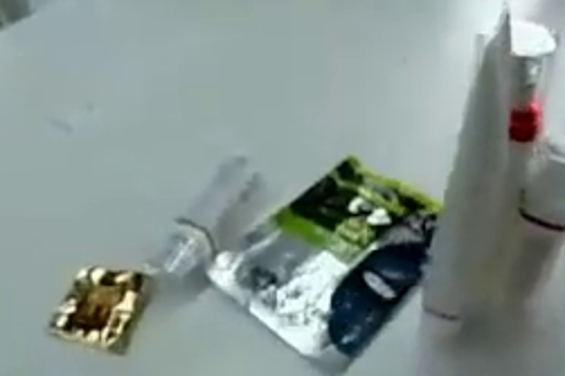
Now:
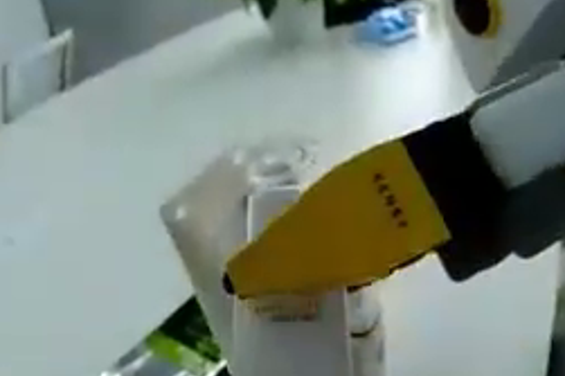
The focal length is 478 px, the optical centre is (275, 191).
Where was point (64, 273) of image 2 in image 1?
[162, 141]
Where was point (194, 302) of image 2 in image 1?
[325, 185]
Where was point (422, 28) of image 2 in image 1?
out of view
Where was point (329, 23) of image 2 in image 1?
out of view
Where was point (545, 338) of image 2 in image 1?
out of view
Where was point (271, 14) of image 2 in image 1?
out of view
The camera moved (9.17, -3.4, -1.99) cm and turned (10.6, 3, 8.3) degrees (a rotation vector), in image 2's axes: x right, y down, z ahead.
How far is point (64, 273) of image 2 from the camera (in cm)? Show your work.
Same point in image 1: (162, 141)
Lens distortion: too large to triangulate
Depth ≈ 46.6 cm
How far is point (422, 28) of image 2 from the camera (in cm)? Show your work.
Same point in image 1: out of view, so can't triangulate
Depth ≈ 105.4 cm
